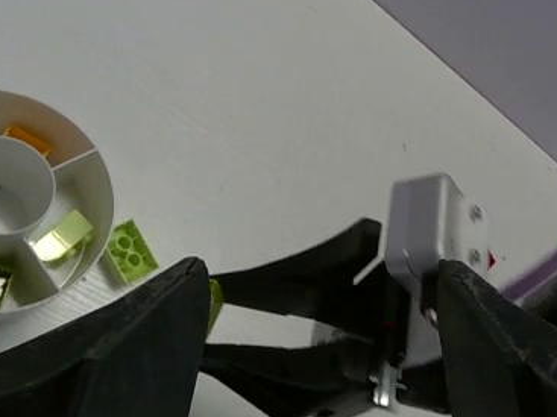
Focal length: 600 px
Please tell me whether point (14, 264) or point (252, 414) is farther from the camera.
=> point (252, 414)
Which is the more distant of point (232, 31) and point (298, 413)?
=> point (232, 31)
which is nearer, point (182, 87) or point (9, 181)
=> point (9, 181)
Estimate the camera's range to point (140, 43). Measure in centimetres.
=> 58.0 cm
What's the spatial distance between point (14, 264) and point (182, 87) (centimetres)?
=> 24.9 cm
